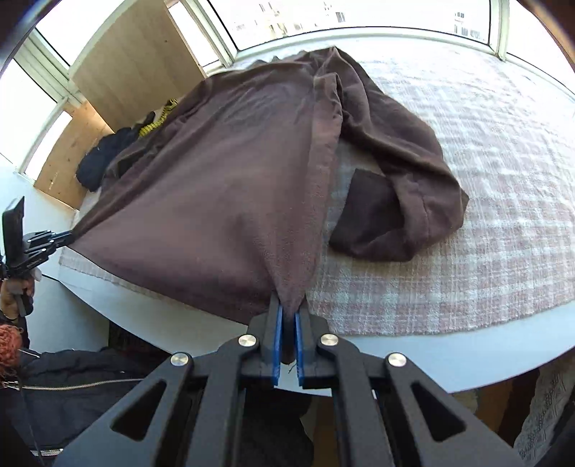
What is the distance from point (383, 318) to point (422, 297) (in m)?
0.041

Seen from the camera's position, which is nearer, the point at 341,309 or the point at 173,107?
the point at 341,309

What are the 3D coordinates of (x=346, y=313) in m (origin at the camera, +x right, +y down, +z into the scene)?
(0.054, 0.067, 0.188)

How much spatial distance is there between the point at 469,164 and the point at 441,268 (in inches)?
5.61

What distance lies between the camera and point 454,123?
0.694ft

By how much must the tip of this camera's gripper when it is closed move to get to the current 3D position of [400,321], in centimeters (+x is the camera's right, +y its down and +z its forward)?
(10.0, 3.7, 4.1)

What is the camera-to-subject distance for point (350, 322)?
18.4 centimetres

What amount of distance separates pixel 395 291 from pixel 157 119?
655 mm

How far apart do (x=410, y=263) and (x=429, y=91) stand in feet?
0.960

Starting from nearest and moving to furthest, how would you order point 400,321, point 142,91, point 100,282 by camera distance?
1. point 400,321
2. point 100,282
3. point 142,91

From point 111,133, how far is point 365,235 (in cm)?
110.7

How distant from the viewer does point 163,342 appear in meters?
0.240

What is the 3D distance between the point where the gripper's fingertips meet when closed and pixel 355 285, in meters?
0.090

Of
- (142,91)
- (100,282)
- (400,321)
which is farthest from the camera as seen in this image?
(142,91)

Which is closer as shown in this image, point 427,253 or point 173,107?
point 427,253

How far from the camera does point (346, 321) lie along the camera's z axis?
0.186 metres

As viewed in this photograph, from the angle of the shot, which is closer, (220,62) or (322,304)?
(322,304)

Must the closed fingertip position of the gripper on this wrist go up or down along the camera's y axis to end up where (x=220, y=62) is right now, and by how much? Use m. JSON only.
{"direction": "up", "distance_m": 0.620}

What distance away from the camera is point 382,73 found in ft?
0.952

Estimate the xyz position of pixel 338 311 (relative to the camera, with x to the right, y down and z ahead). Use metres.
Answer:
(0.047, 0.066, 0.191)

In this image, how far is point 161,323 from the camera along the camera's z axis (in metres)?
0.252

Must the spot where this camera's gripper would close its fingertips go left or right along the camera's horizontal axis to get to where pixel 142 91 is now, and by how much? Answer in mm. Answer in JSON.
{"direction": "left", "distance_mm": 516}

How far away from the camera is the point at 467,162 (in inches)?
7.51

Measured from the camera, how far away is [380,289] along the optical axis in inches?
7.29

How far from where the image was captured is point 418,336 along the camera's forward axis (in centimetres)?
16.0

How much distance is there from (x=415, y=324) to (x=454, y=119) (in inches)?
11.08

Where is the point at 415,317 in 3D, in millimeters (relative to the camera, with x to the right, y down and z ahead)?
(115, 70, 165)
